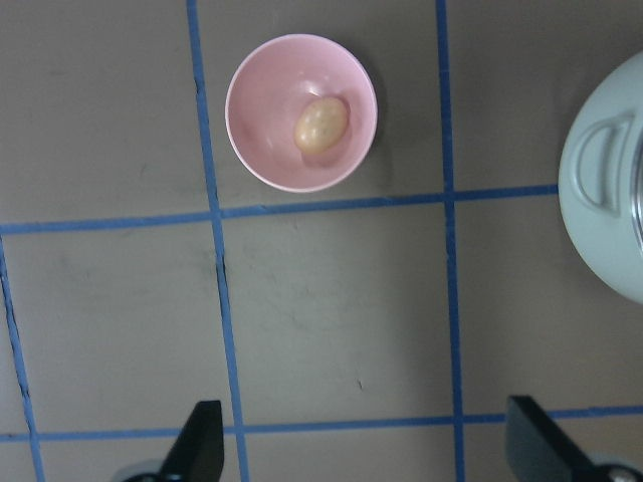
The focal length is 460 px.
Lining up the fingers on the small tan-brown oval egg means moving them 0.6 inches to the left and 5.3 inches up.
The alignment correction needed for the pink bowl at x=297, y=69 in the gripper's own frame is 1.5 inches to the left and 7.4 inches up.
To be level with the small tan-brown oval egg, the gripper must still advance 10.9 inches.
The approach depth from the fingertips to the pink bowl is about 11.6 inches.
